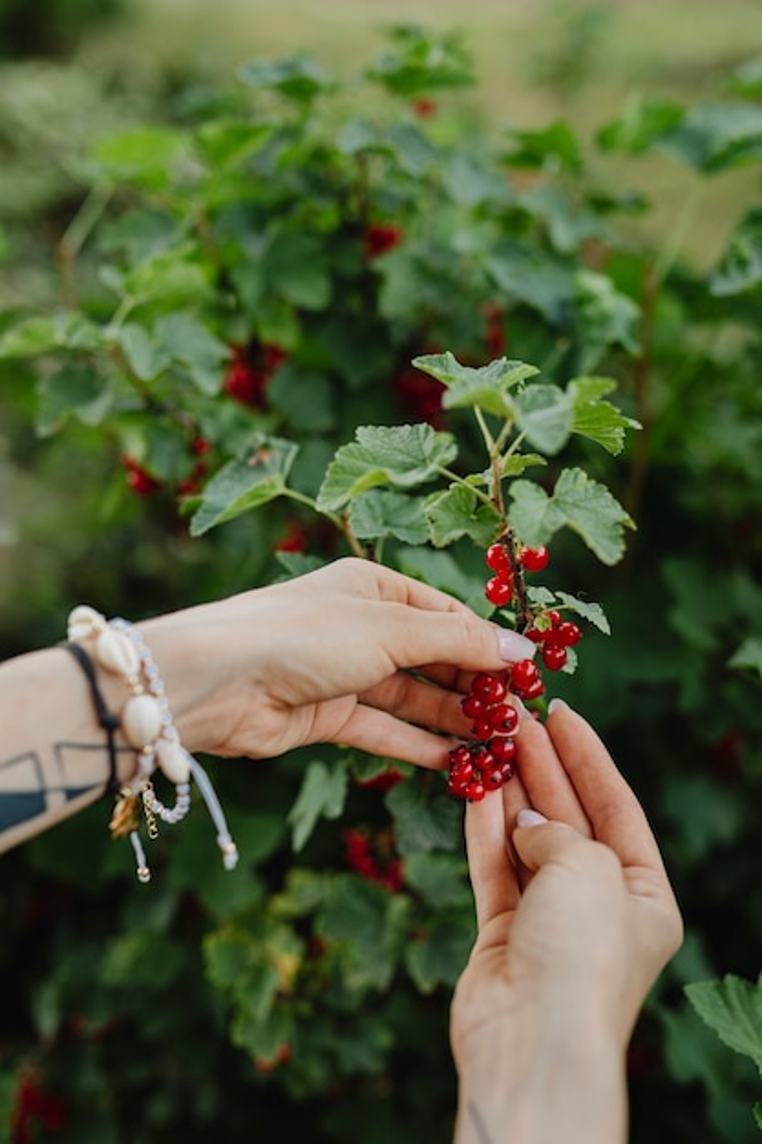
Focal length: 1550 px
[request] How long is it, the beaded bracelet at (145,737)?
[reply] 10.6 centimetres.
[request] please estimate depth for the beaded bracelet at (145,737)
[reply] 54.3 centimetres.
